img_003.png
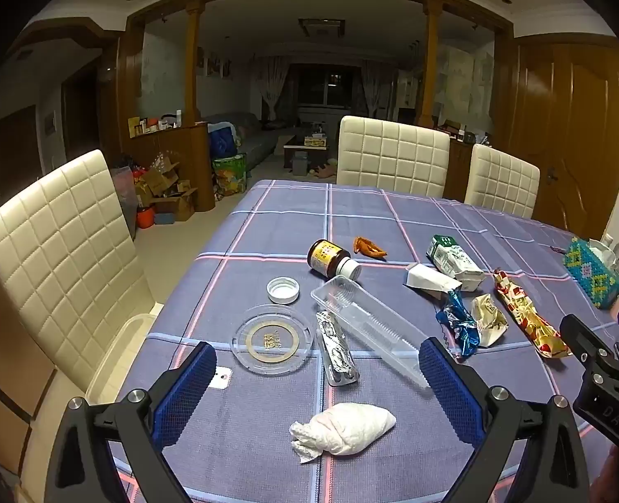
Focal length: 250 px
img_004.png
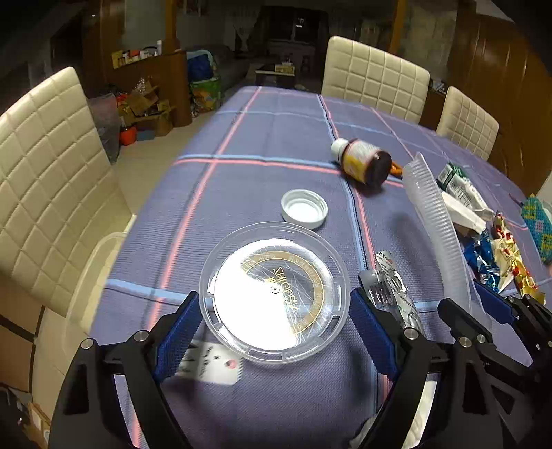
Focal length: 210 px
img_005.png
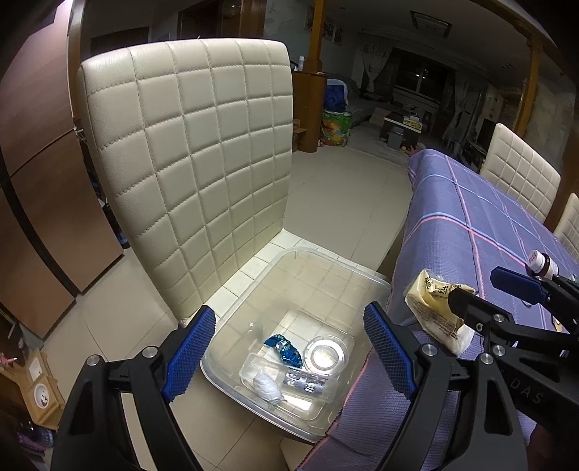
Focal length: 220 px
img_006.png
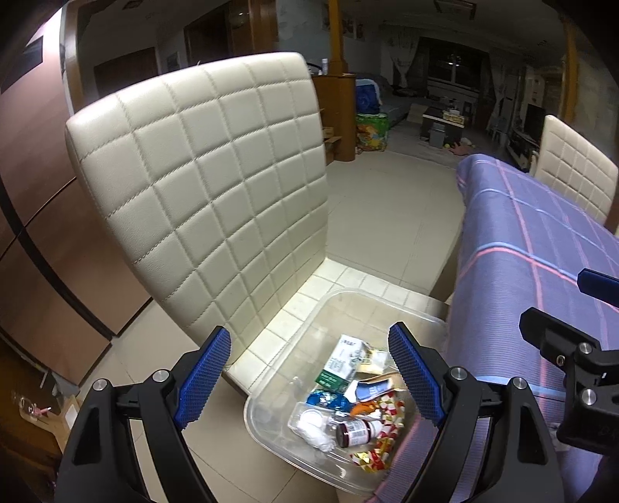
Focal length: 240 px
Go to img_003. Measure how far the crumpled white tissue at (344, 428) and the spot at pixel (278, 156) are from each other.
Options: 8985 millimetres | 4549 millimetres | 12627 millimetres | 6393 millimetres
4549 millimetres
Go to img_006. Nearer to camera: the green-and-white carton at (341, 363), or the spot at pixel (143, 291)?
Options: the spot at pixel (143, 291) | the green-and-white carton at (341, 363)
the green-and-white carton at (341, 363)
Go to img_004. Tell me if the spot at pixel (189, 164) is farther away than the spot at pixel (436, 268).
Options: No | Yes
Yes
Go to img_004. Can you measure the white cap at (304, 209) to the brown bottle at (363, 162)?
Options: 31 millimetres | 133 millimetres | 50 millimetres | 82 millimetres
82 millimetres
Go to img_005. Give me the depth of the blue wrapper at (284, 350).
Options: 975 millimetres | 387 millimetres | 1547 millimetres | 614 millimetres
387 millimetres
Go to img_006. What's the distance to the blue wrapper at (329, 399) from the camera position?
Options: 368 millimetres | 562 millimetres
368 millimetres
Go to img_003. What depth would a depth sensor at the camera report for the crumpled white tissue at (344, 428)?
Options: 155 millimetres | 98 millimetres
155 millimetres
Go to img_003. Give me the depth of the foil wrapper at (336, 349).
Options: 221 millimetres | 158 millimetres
221 millimetres
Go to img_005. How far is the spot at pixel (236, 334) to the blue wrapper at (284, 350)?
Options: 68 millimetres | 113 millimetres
113 millimetres
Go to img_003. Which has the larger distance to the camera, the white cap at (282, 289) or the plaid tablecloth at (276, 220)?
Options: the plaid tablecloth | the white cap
the plaid tablecloth
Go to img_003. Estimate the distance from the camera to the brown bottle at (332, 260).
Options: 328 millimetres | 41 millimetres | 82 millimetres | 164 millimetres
328 millimetres
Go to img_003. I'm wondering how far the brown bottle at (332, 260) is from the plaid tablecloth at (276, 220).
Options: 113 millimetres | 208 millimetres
208 millimetres
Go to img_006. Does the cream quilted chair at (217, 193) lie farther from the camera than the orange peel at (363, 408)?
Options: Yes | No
No
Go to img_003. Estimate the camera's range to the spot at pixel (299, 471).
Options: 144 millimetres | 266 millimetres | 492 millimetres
144 millimetres
